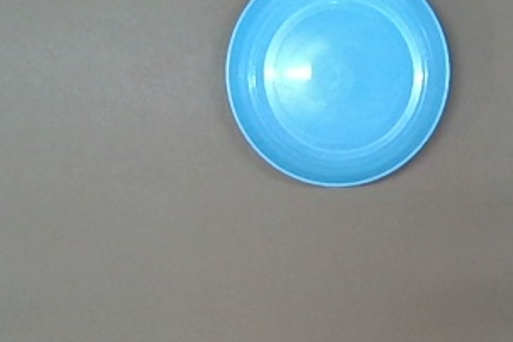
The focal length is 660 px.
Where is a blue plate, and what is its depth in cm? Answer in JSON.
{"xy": [336, 68], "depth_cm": 60.0}
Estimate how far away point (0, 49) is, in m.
0.613
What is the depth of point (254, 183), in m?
0.625
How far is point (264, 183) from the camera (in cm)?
62.5
